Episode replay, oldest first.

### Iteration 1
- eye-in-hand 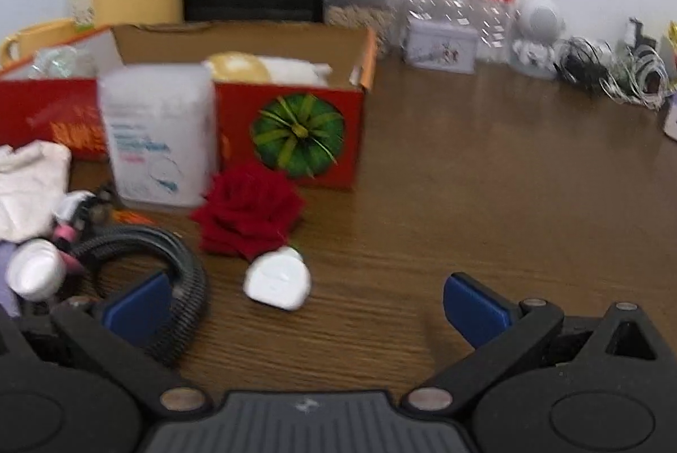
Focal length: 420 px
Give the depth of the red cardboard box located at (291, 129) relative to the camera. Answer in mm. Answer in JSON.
{"estimate_mm": 256}


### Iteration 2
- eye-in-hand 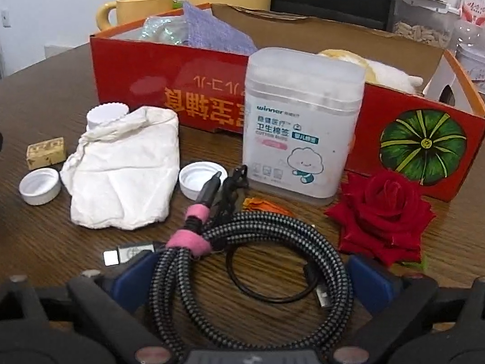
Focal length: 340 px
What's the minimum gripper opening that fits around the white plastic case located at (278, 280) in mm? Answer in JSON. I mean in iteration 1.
{"estimate_mm": 31}

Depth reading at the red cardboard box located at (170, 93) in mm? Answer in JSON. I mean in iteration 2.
{"estimate_mm": 259}

